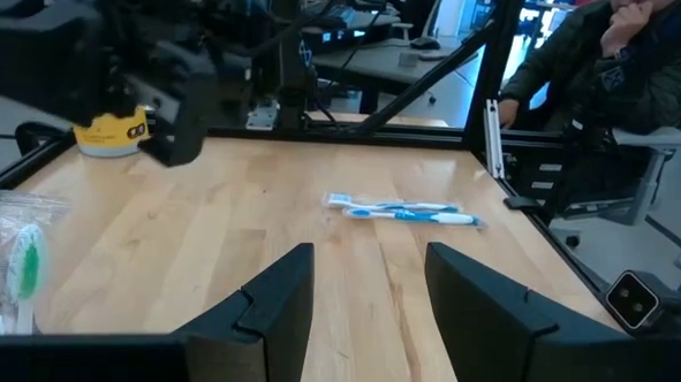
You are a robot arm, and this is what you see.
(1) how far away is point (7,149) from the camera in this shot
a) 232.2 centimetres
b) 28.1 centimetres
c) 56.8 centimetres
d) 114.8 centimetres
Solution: a
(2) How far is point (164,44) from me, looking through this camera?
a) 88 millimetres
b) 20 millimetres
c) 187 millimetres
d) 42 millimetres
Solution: c
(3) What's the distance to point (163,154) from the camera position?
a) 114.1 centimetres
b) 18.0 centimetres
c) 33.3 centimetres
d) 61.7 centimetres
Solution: b
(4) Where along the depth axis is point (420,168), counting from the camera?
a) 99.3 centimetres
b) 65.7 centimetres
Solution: b
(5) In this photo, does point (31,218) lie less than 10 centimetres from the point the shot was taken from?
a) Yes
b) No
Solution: b
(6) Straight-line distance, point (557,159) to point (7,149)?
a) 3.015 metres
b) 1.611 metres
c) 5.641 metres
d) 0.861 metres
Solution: a
